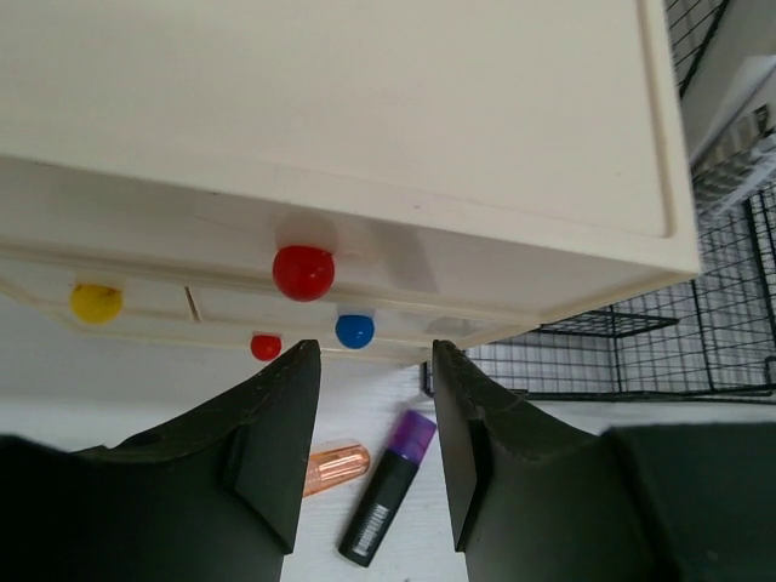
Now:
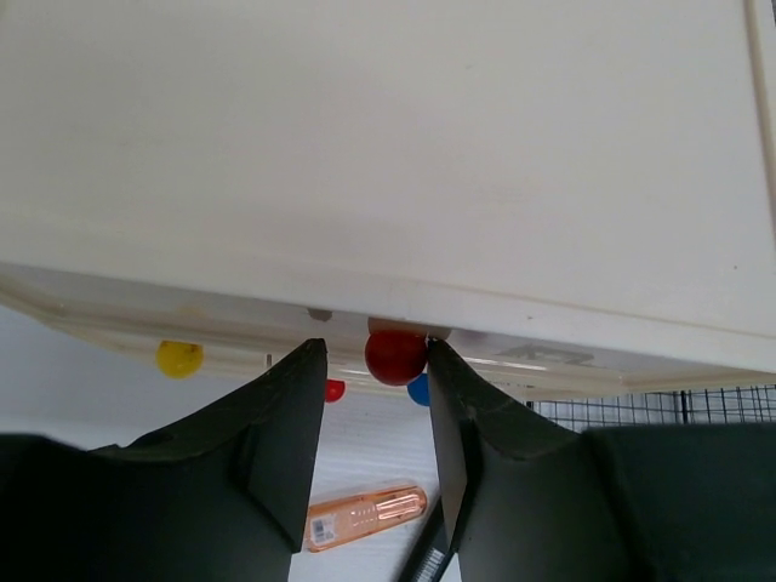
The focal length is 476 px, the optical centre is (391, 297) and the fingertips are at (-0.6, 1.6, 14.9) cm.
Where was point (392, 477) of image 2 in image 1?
[335, 438]
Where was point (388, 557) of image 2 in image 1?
[332, 516]
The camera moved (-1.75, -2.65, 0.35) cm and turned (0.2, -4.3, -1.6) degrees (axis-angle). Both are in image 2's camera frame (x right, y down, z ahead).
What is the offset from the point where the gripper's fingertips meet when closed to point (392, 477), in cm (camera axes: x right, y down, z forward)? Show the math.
Same point in image 1: (335, 438)
Lens distortion: small
Without the rotation = (335, 438) rotated by (-0.2, 4.3, 1.6) degrees = (367, 438)
Parallax in y = 438 - 477 = -39 px
Pixels from centre = 438 - 297 = 141 px
Depth = (focal length × move down - pixels from centre × move ahead) / parallax = (476 × (-2.65) - 141 × 0.35) / (-39) = (-1261.4 - 49.35) / (-39) = -1310.75 / (-39) = 33.6 cm
Right of the camera = (x - centre x) × depth / focal length = (392 - 391) × 33.6 / 476 = 0.1 cm
Down from the camera = (y - centre y) × depth / focal length = (477 - 297) × 33.6 / 476 = 12.7 cm
Offset = (right, down, depth) - fingertips = (0.1, 12.7, 33.6) - (-0.6, 1.6, 14.9) = (0.7, 11.1, 18.7) cm
Is that point where the fingertips would close? no
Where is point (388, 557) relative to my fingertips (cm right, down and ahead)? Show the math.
Same point in image 1: (332, 516)
Lens distortion: small
Without the rotation = (332, 516) rotated by (-0.2, 4.3, 1.6) degrees = (362, 515)
Parallax in y = 515 - 557 = -42 px
Pixels from centre = 515 - 297 = 218 px
Depth = (focal length × move down - pixels from centre × move ahead) / parallax = (476 × (-2.65) - 218 × 0.35) / (-42) = (-1261.4 - 76.3) / (-42) = -1337.7 / (-42) = 31.9 cm
Right of the camera = (x - centre x) × depth / focal length = (388 - 391) × 31.9 / 476 = -0.2 cm
Down from the camera = (y - centre y) × depth / focal length = (557 - 297) × 31.9 / 476 = 17.4 cm
Offset = (right, down, depth) - fingertips = (-0.2, 17.4, 31.9) - (-0.6, 1.6, 14.9) = (0.4, 15.8, 17.0) cm
Is that point where the fingertips would close? no
